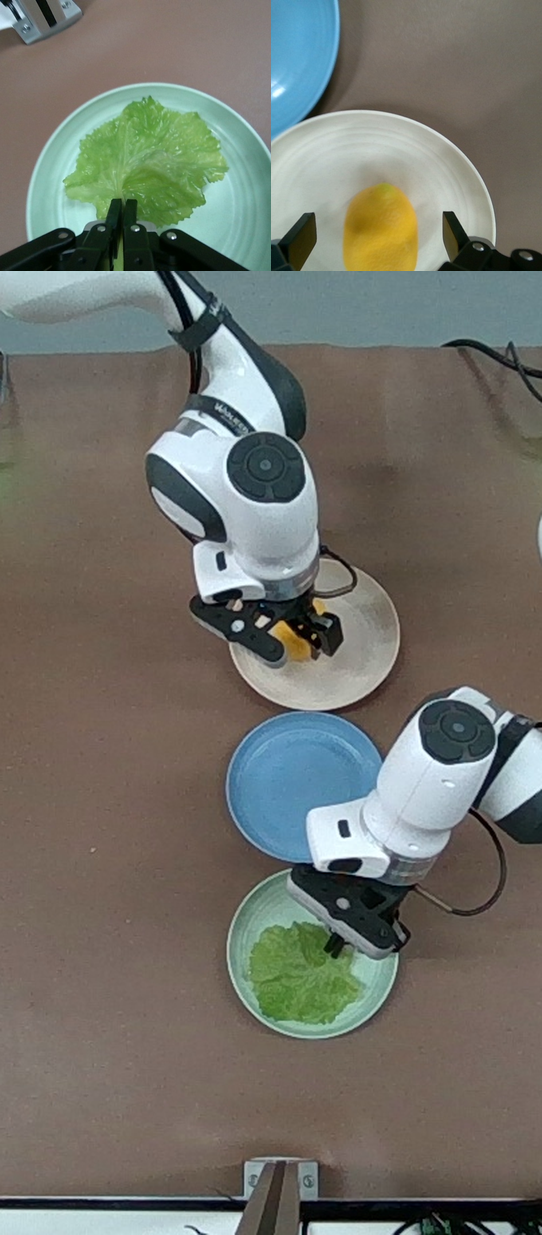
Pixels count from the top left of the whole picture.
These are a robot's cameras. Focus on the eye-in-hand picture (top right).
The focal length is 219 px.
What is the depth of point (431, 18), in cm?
18.2
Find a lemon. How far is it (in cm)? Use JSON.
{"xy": [378, 235], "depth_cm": 15.2}
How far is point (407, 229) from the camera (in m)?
0.16
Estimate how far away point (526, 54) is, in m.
0.19
